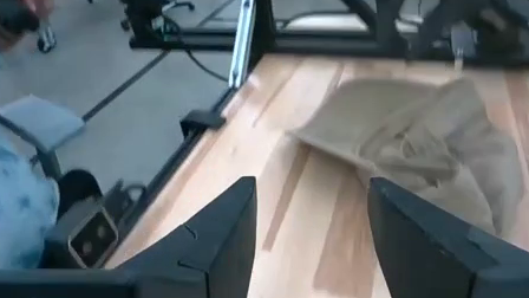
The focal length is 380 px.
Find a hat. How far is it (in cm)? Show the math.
Pixel: (430, 146)
Edge pixels: (340, 88), (522, 177)
Size in pixels = sqrt((522 - 340)^2 + (177 - 88)^2) = 203 px
Physical size: about 21.9 cm
Depth = focal length * physical size / size in pixels = 380 * 21.9 / 203 = 41.0 cm
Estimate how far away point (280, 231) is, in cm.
35.4
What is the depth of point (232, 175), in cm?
42.5
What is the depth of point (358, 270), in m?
0.312
